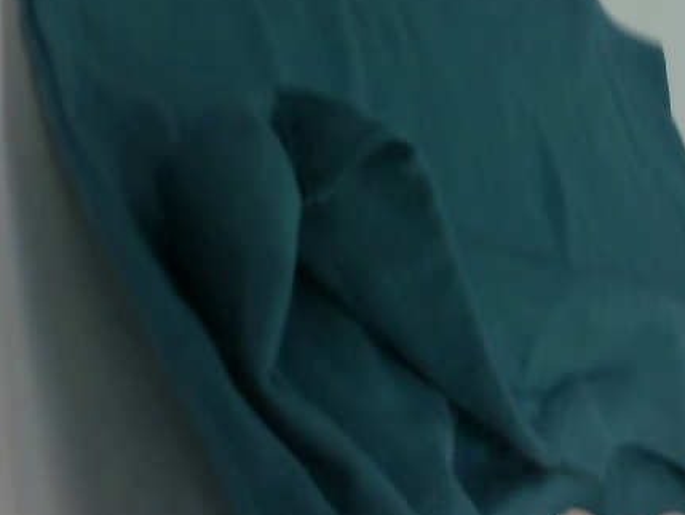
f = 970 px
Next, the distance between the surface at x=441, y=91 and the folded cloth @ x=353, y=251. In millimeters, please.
150 mm.
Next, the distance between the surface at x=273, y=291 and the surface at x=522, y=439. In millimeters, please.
130 mm.
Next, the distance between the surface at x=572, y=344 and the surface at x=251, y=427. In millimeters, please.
210 mm.
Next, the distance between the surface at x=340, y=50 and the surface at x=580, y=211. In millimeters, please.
172 mm.
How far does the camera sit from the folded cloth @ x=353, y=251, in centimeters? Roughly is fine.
29 cm.
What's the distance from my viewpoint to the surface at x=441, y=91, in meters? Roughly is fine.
0.42 m.
